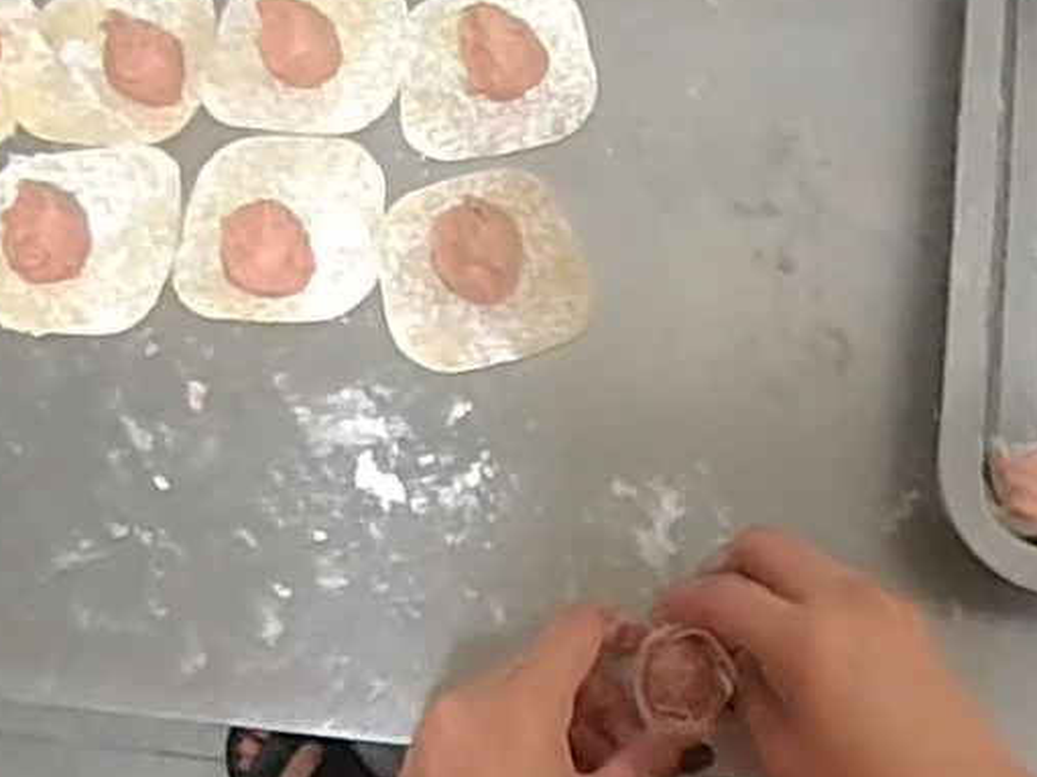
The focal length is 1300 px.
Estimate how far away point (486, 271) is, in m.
0.486
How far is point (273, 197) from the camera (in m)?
0.494
